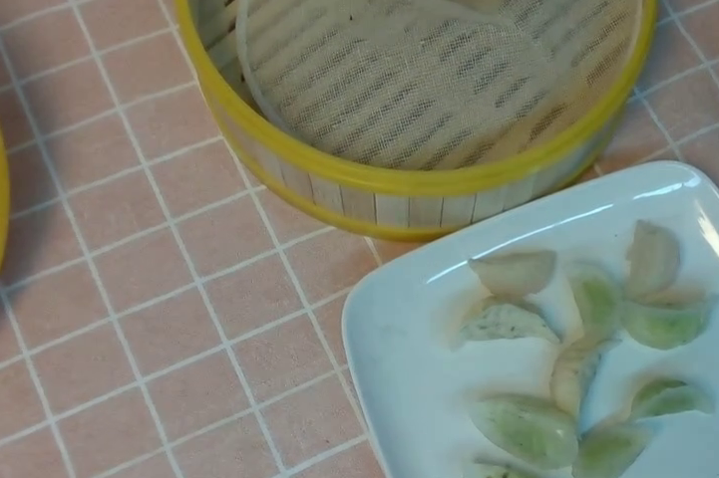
Which side of the photo is the pale green dumpling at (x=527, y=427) not on, left or right?
Left.

For someone facing the lens head-on, which arm, left or right, would have to reach across their body to touch the pale green dumpling?
Right.

